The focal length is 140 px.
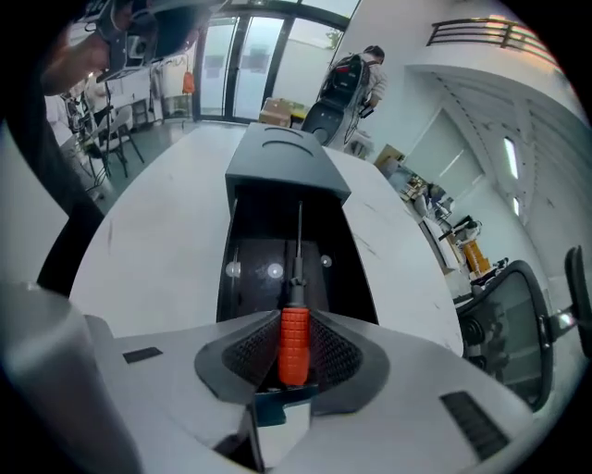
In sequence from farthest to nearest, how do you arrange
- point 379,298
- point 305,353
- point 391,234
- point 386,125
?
point 386,125 → point 391,234 → point 379,298 → point 305,353

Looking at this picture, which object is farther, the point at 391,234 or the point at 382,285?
the point at 391,234

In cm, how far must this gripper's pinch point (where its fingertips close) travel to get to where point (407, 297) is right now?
29.9

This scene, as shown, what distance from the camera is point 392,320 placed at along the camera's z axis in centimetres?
21.1

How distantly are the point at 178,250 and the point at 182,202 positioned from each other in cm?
10.0

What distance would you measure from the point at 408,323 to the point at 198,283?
14.80 inches

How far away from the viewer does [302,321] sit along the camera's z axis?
9.6 centimetres

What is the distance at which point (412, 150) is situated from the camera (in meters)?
2.616

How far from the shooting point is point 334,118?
3.026 feet

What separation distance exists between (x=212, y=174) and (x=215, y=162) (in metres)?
0.056

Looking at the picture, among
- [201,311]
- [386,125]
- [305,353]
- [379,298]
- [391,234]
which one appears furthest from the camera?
[386,125]

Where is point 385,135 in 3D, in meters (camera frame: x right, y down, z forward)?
(2.035, -2.397, 2.439)

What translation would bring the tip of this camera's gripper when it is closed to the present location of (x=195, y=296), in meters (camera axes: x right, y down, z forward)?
(-0.117, 0.017, 0.038)

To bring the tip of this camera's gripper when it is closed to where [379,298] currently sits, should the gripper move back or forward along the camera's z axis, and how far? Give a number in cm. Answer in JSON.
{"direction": "forward", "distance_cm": 12.5}

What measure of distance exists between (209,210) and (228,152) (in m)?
0.232

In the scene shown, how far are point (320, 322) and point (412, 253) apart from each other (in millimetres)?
412

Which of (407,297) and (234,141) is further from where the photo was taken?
(234,141)

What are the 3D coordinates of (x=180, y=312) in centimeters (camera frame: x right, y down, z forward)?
(-13.9, 8.7, 12.9)

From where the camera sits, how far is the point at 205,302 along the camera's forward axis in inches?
5.73

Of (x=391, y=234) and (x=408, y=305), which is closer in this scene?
(x=408, y=305)

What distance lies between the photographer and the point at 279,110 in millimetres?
1776

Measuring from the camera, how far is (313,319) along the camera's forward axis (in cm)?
9.1

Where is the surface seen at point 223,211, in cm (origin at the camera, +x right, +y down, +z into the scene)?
(-12.6, -5.0, 22.4)

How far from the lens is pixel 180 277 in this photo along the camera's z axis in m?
0.149

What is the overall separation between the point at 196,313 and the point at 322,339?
149 millimetres

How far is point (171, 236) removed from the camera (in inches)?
6.74

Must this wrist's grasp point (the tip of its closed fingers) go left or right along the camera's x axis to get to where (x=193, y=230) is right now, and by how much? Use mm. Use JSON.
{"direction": "left", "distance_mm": 152}
